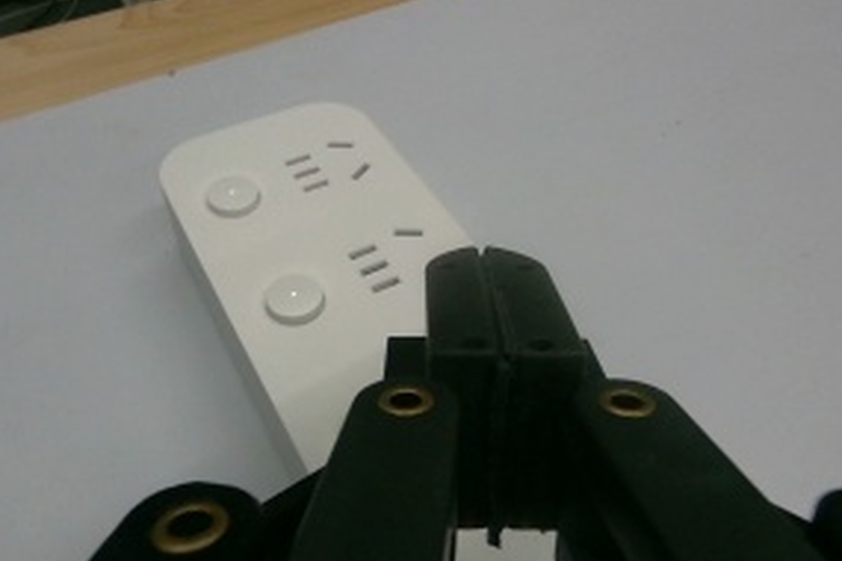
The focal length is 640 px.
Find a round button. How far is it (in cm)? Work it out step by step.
Pixel: (293, 296)
Edge pixels: (264, 299), (323, 299)
Apparent size = 323 - 264 = 59 px
Real size: about 1.5 cm
Depth = focal length * real size / apparent size = 640 * 1.5 / 59 = 16.3 cm
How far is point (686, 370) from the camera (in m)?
0.192
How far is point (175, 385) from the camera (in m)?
0.182
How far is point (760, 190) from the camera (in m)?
0.243
